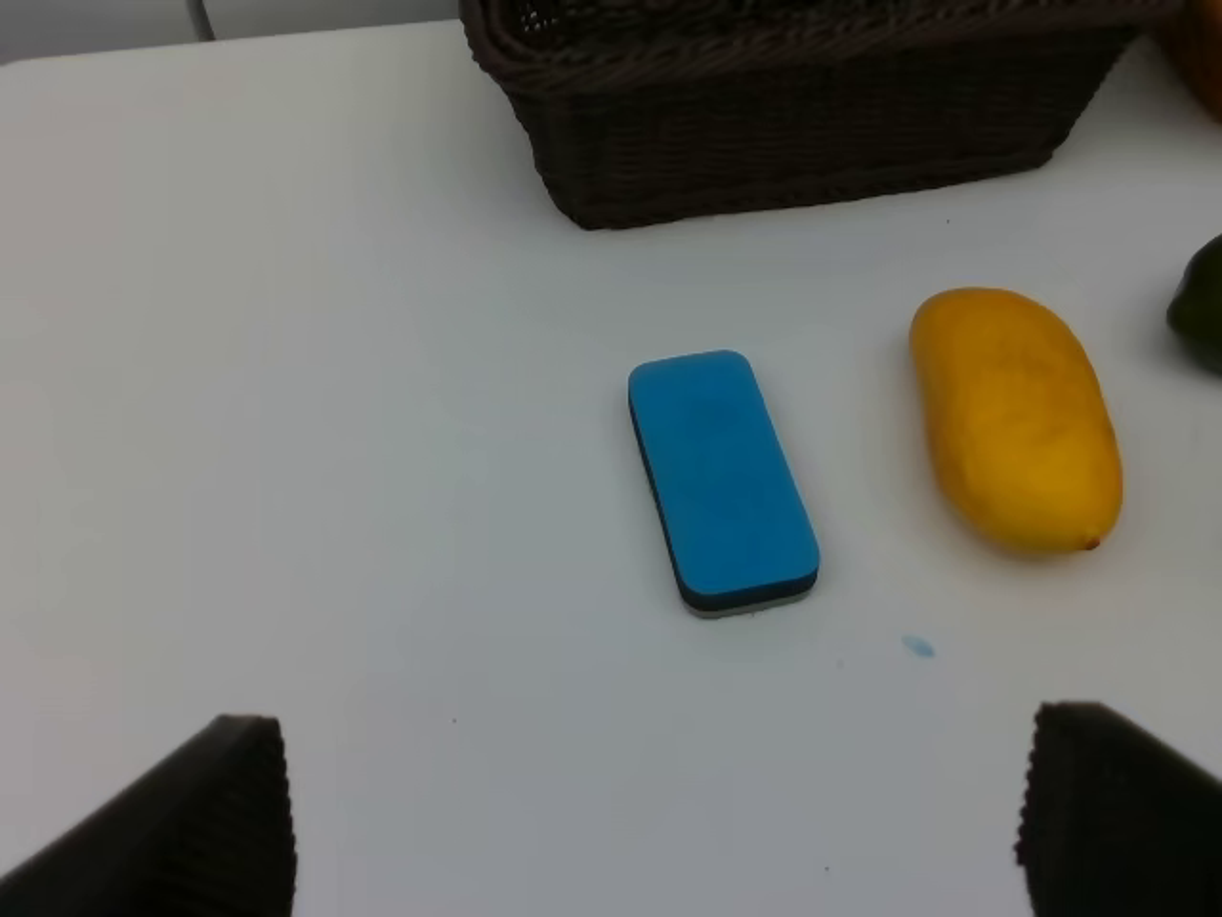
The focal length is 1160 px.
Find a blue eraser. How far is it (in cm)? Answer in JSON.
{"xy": [722, 482], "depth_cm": 41.6}
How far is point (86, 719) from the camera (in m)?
0.390
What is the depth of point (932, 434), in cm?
41.8
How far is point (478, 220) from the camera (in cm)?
52.5
